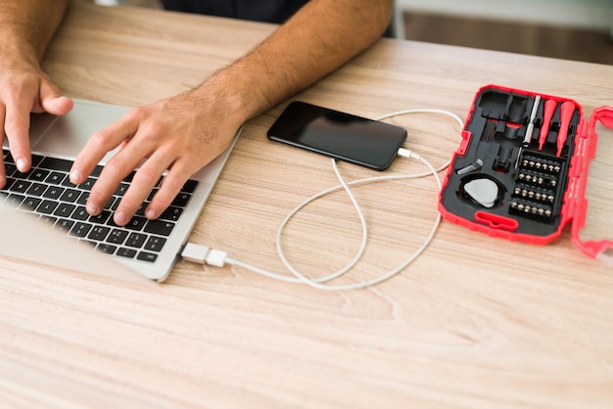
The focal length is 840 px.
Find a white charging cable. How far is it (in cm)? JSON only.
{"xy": [322, 281], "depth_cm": 81.0}
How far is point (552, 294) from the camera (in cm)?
78.9
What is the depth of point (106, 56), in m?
1.09
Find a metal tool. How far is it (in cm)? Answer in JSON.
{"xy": [529, 129], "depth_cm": 89.7}
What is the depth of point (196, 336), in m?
0.78
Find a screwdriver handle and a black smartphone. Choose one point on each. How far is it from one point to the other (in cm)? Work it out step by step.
Screwdriver handle: at (564, 124), depth ≈ 89.3 cm
Black smartphone: at (338, 135), depth ≈ 93.6 cm
Gap in the image plane ≈ 23.9 cm
Depth gap = 93.6 − 89.3 = 4.3 cm
Total distance = √(gap in the image plane² + depth gap²) = √(23.9² + 4.3²) = 24.3 cm
